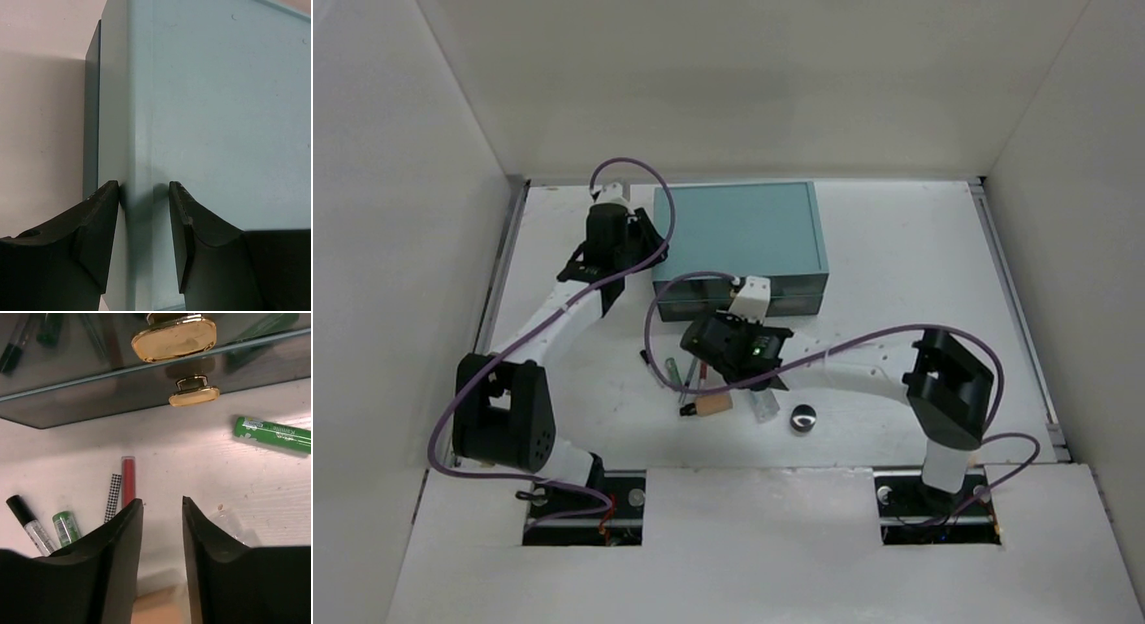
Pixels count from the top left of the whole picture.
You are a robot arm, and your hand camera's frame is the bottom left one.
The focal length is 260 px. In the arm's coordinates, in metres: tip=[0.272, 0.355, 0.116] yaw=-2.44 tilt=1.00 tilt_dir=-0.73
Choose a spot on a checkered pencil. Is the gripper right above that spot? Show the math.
Checkered pencil: pixel (113, 496)
Going straight down, the gripper lands at: (186, 501)
Error right in the image ≈ -0.071 m
Error up in the image ≈ 0.005 m
Image right, in the arm's axes = (cos(yaw), sin(yaw)) = (cos(-2.44), sin(-2.44)) = (-0.764, -0.645)
Image up, in the arm's axes = (-sin(yaw), cos(yaw)) = (0.645, -0.764)
Move = error right × image right + error up × image up = -0.071 × (-0.764, -0.645) + 0.005 × (0.645, -0.764) = (0.057, 0.042) m
New position = tip + move = (0.272, 0.355) + (0.057, 0.042) = (0.329, 0.397) m
Length of the move = √(0.057² + 0.042²) = 0.071 m
Lined up (within 0.02 m)? 0.071 ≥ 0.02, so no
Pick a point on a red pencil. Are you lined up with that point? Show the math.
Red pencil: pixel (128, 478)
Going straight down, the gripper lands at: (186, 501)
Error right in the image ≈ -0.052 m
Error up in the image ≈ 0.022 m
Image right, in the arm's axes = (cos(yaw), sin(yaw)) = (cos(-2.44), sin(-2.44)) = (-0.764, -0.645)
Image up, in the arm's axes = (-sin(yaw), cos(yaw)) = (0.645, -0.764)
Move = error right × image right + error up × image up = -0.052 × (-0.764, -0.645) + 0.022 × (0.645, -0.764) = (0.054, 0.017) m
New position = tip + move = (0.272, 0.355) + (0.054, 0.017) = (0.326, 0.372) m
Length of the move = √(0.054² + 0.017²) = 0.057 m
Lined up (within 0.02 m)? 0.057 ≥ 0.02, so no
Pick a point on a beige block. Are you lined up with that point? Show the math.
Beige block: pixel (159, 607)
Going straight down, the gripper lands at: (186, 501)
Error right in the image ≈ -0.020 m
Error up in the image ≈ -0.085 m
Image right, in the arm's axes = (cos(yaw), sin(yaw)) = (cos(-2.44), sin(-2.44)) = (-0.764, -0.645)
Image up, in the arm's axes = (-sin(yaw), cos(yaw)) = (0.645, -0.764)
Move = error right × image right + error up × image up = -0.020 × (-0.764, -0.645) + (-0.085) × (0.645, -0.764) = (-0.040, 0.078) m
New position = tip + move = (0.272, 0.355) + (-0.040, 0.078) = (0.232, 0.433) m
Length of the move = √((-0.040)² + 0.078²) = 0.088 m
Lined up (within 0.02 m)? 0.088 ≥ 0.02, so no
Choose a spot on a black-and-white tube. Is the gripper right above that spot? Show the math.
Black-and-white tube: pixel (30, 523)
Going straight down, the gripper lands at: (186, 501)
Error right in the image ≈ -0.156 m
Error up in the image ≈ -0.021 m
Image right, in the arm's axes = (cos(yaw), sin(yaw)) = (cos(-2.44), sin(-2.44)) = (-0.764, -0.645)
Image up, in the arm's axes = (-sin(yaw), cos(yaw)) = (0.645, -0.764)
Move = error right × image right + error up × image up = -0.156 × (-0.764, -0.645) + (-0.021) × (0.645, -0.764) = (0.106, 0.117) m
New position = tip + move = (0.272, 0.355) + (0.106, 0.117) = (0.378, 0.472) m
Length of the move = √(0.106² + 0.117²) = 0.158 m
Lined up (within 0.02 m)? 0.158 ≥ 0.02, so no
